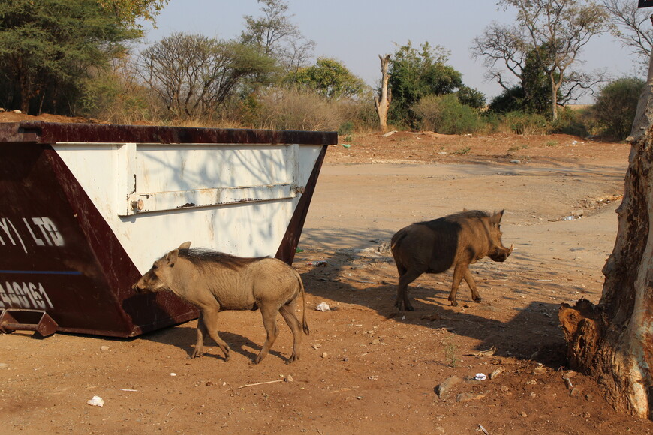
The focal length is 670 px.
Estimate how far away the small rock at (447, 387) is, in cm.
435.2
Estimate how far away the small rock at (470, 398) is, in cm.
420.7
